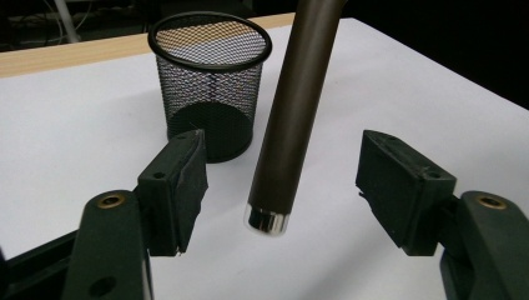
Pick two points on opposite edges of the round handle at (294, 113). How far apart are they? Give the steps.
True size ≈ 1.7 cm
Endpoints: (273, 108), (314, 119)
Size in pixels = √((314 - 273)² + (119 - 108)²) = 42 px
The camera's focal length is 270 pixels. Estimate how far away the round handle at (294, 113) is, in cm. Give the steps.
Depth = focal length · true size / size in pixels = 270 · 1.7 / 42 = 10.9 cm
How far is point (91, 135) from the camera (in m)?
0.248
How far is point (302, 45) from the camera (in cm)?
10.5
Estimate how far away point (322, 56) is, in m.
0.106
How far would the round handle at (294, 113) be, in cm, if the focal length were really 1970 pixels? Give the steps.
Depth = focal length · true size / size in pixels = 1970 · 1.7 / 42 = 79.7 cm
